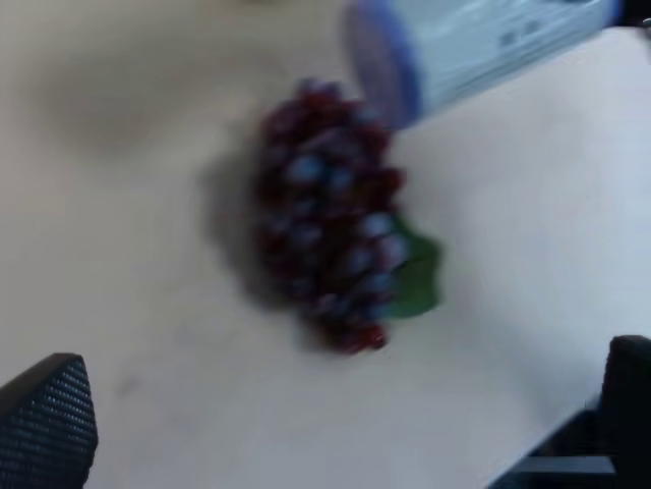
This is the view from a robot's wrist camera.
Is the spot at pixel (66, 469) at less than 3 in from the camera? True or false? false
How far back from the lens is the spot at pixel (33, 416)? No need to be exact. 4 in
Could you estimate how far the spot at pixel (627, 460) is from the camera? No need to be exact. 4 in
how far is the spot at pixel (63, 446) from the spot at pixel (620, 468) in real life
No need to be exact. 4 in
